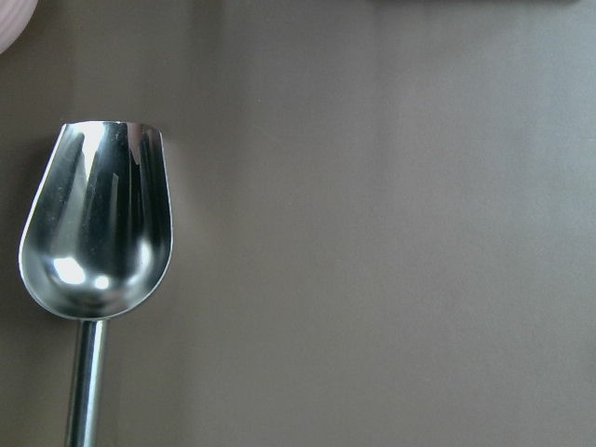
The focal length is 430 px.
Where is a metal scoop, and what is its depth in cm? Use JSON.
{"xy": [96, 249], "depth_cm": 30.4}
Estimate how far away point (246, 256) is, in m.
0.335
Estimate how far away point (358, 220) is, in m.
0.345
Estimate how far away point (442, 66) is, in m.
0.358
